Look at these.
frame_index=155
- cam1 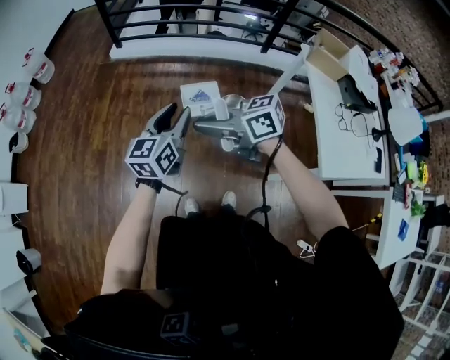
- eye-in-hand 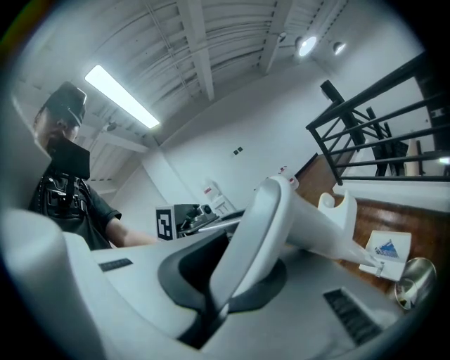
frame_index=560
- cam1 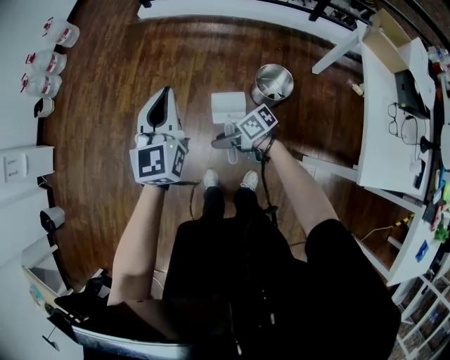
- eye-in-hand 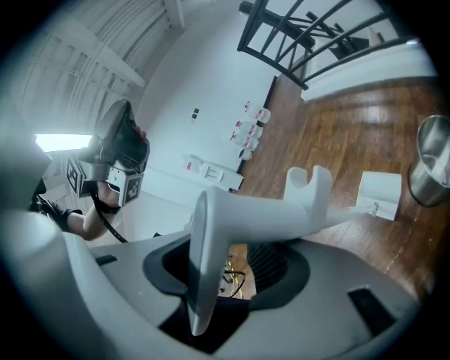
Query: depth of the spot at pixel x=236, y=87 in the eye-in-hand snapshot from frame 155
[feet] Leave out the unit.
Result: 7.2
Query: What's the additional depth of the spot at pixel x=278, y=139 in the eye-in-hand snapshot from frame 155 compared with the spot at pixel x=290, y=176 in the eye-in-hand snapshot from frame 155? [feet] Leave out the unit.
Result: 1.0
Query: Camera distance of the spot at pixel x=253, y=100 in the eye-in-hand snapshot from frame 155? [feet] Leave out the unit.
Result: 7.3
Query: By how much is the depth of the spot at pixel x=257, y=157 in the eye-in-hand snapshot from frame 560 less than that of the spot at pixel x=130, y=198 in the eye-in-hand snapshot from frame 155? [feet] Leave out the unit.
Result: 1.3
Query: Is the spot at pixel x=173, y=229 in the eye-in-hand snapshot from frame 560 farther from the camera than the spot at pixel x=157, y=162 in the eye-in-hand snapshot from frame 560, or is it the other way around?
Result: spot at pixel x=173, y=229 in the eye-in-hand snapshot from frame 560
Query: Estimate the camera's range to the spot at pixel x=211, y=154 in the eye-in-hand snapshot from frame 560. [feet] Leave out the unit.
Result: 7.3
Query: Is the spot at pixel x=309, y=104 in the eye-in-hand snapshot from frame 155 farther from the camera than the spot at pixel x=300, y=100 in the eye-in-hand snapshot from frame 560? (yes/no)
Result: yes
